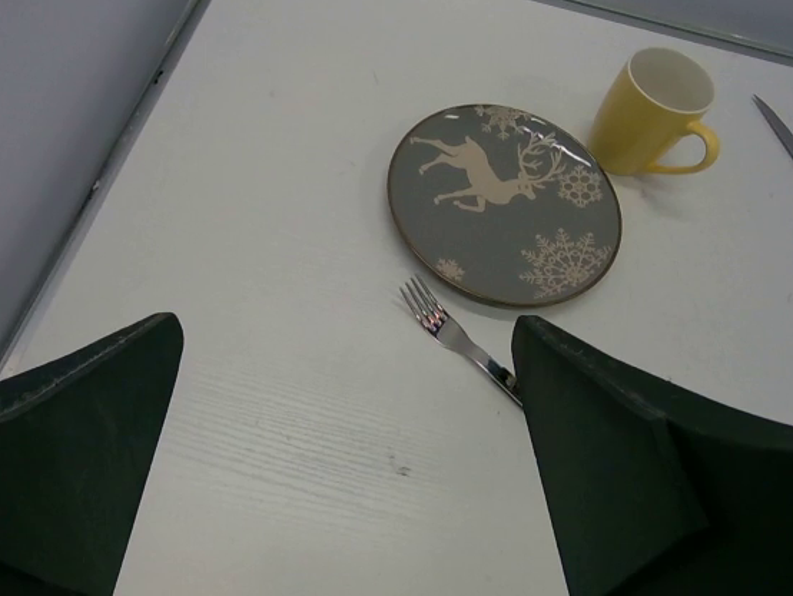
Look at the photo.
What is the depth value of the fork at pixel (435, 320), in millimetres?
447 millimetres
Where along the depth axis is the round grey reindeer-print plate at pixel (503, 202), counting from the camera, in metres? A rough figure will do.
0.51 metres
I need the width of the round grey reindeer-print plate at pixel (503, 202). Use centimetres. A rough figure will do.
21 centimetres
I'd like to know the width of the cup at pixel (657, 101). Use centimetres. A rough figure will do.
9 centimetres
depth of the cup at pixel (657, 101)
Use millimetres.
498 millimetres
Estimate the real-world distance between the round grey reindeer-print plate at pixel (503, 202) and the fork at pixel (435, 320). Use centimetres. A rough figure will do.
13 centimetres
